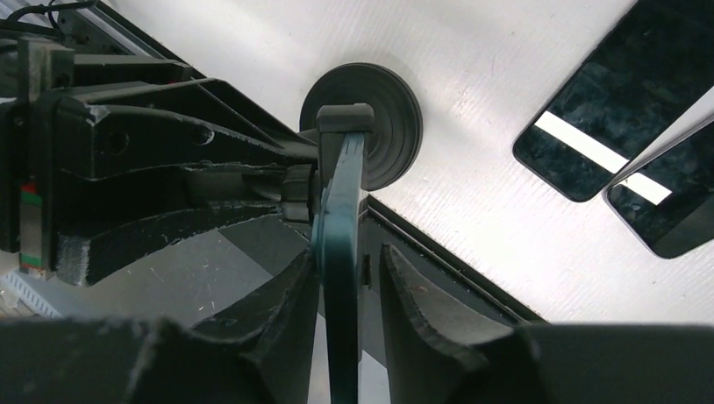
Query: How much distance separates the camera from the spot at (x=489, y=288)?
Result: 33.9 cm.
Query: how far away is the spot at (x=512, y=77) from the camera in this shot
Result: 29.2 cm.
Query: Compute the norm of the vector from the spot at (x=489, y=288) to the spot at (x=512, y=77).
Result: 18.0 cm.
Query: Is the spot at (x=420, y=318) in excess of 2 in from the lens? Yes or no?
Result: Yes.
